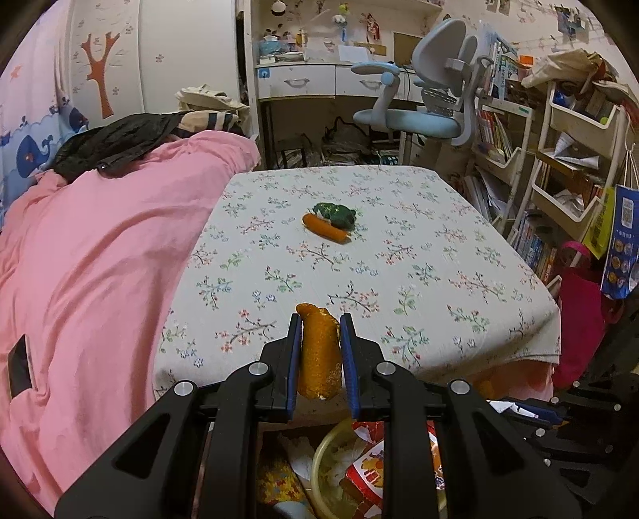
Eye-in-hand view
Estimate the camera's range to the point at (276, 397). Round it. Spell it out.
Answer:
Three inches
Less than 30 inches between the lens and the point at (115, 212)?
Answer:
Yes
Pick the nearer of the point at (335, 208) and the point at (507, 290).
Answer:
The point at (507, 290)
Could you estimate how far the point at (403, 87) is from the camera? Round it. Spell it out.
Answer:
Forty-four inches
Find the depth of the point at (225, 285). Round it. Spell it out.
Answer:
Eleven inches
